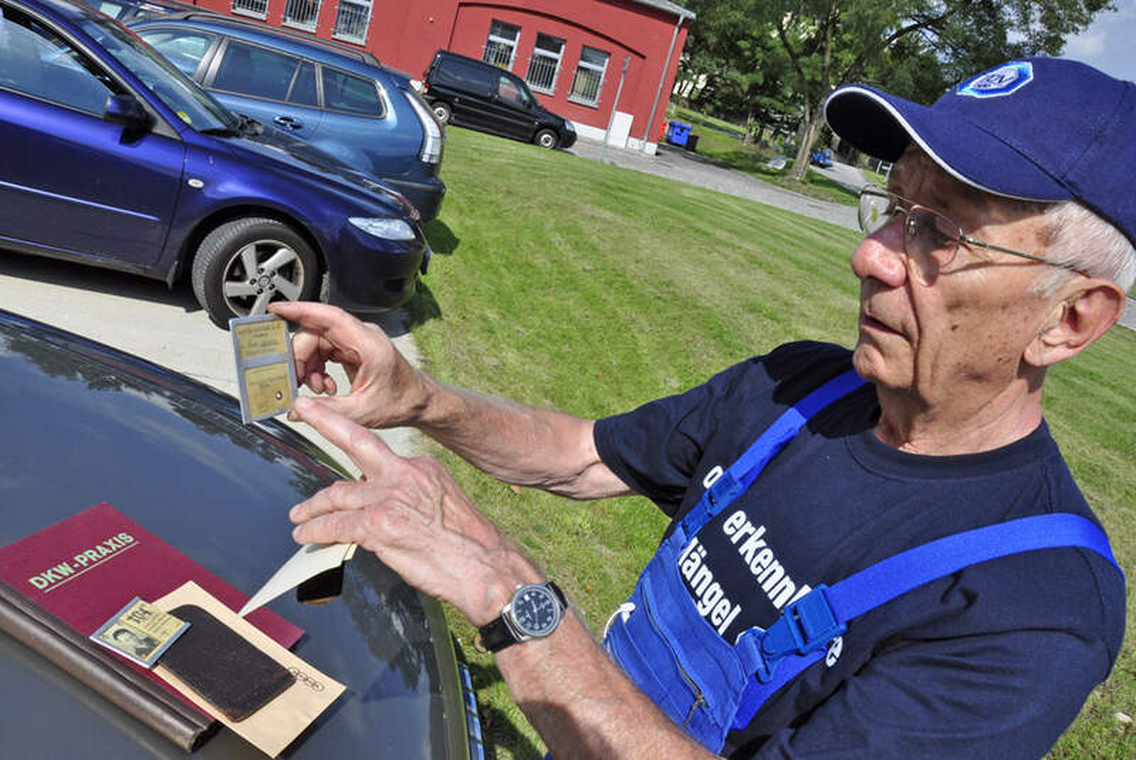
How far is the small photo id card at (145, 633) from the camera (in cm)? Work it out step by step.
Opposite edges: (89, 637), (190, 624)
Actual size ≈ 16.8 cm
Apparent size = √((190 − 89)² + (637 − 624)²) = 102 px
Focal length ≈ 850 px
Distance from the camera = focal length × actual size ÷ apparent size = 850 × 16.8 ÷ 102 = 140.0 cm
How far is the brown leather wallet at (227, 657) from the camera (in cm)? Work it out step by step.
Opposite edges: (169, 612), (277, 696)
Actual size ≈ 23.0 cm
Apparent size = √((277 − 169)² + (696 − 612)²) = 137 px
Distance from the camera = focal length × actual size ÷ apparent size = 850 × 23.0 ÷ 137 = 142.7 cm
